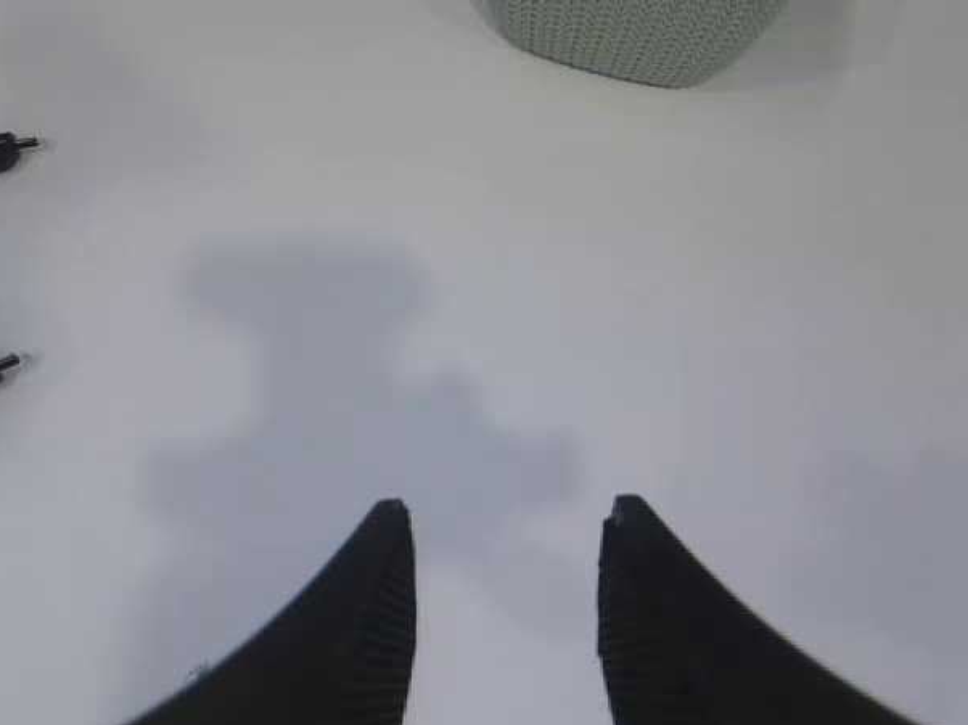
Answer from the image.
Operator: How should I move, left or right, to get my gripper in line with the basket near (637, 32)?
Robot: right
Operator: Along the line the hand is pointing, how far ahead of the fingertips does the basket near (637, 32) lie?
Robot: 10.8 inches
Operator: Give the vertical distance between the gripper's pointing direction and the basket near (637, 32) in the hand-mounted camera view.
Robot: up: 2.3 inches
